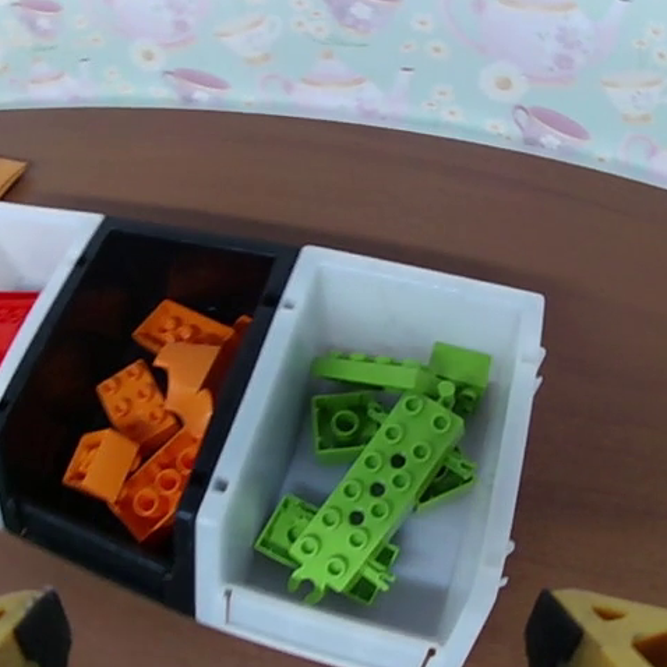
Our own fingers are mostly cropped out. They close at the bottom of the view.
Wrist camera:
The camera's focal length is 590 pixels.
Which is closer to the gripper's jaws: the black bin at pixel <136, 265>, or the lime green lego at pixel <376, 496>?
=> the lime green lego
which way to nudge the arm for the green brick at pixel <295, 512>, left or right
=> left
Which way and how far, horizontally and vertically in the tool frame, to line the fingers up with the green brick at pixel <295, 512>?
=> left: 11 millimeters and down: 118 millimeters
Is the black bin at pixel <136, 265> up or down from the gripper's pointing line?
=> down
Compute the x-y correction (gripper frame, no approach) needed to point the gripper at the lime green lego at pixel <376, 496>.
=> right: 27 millimeters and down: 96 millimeters
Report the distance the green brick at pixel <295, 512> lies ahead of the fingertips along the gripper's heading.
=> about 154 millimeters
